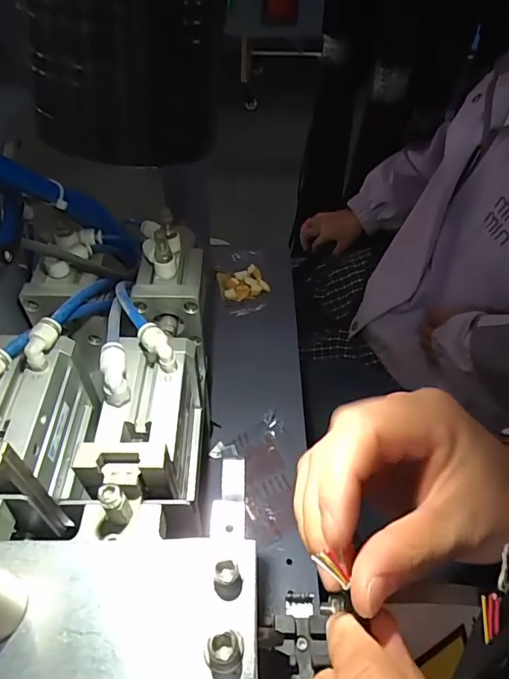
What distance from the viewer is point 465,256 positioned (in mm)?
544

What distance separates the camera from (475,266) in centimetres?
53.9

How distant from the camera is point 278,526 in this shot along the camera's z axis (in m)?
0.36

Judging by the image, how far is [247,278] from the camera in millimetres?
545

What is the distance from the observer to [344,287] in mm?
735

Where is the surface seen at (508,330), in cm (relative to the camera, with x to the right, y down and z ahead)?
(24.0, -0.9, 44.4)

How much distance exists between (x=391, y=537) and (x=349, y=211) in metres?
0.64

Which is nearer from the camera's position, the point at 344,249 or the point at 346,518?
the point at 346,518

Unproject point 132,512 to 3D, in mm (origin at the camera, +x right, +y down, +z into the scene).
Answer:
(-54, 76, 206)

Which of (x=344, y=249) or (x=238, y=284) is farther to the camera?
(x=344, y=249)

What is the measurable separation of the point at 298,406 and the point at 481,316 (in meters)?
0.21

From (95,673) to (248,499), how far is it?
24.7 cm

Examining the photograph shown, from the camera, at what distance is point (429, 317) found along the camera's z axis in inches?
24.49

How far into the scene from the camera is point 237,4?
32.8 centimetres

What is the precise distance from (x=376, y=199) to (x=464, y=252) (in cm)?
19.2

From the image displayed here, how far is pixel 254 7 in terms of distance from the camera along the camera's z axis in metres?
0.32

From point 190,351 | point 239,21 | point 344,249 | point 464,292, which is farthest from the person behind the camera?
point 344,249

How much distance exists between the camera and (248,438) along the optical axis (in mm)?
409

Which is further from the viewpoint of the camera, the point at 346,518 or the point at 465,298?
the point at 465,298

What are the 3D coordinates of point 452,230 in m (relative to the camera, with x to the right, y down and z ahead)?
(0.228, -0.125, 0.541)

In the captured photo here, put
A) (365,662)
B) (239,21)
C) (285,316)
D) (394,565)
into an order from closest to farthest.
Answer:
(365,662) → (394,565) → (239,21) → (285,316)

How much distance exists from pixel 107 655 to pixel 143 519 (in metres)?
0.07

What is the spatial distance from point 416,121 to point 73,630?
2.510ft
